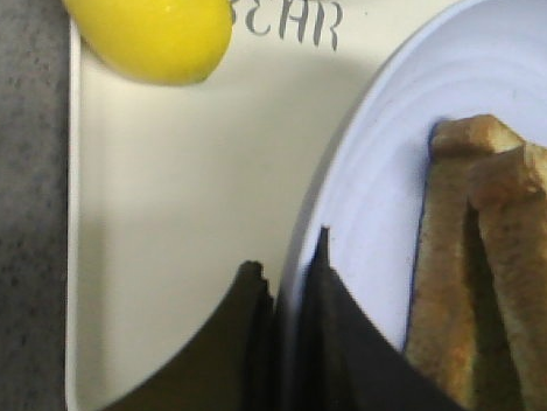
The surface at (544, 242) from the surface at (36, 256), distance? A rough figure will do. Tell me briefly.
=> approx 7 in
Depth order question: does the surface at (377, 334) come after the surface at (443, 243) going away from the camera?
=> no
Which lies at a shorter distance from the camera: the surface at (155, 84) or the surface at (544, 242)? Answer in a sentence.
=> The surface at (544, 242) is the nearer one.
